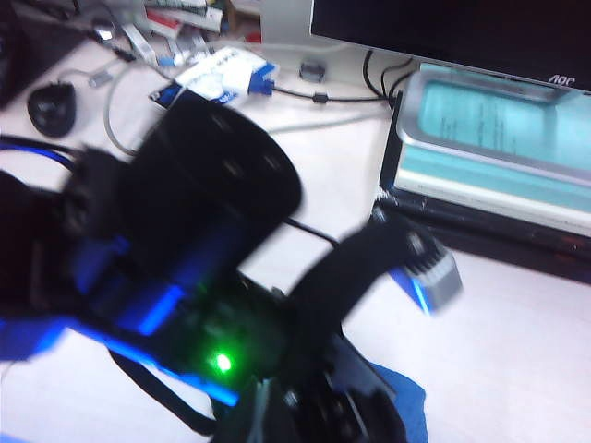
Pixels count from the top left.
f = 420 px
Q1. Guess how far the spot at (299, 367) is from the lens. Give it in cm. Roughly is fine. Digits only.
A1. 18

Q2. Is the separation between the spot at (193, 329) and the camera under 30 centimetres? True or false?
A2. true

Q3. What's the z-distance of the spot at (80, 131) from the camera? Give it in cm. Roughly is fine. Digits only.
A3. 60

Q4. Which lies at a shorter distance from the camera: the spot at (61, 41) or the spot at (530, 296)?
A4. spot at (530, 296)

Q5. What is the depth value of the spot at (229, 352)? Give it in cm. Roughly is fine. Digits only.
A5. 17

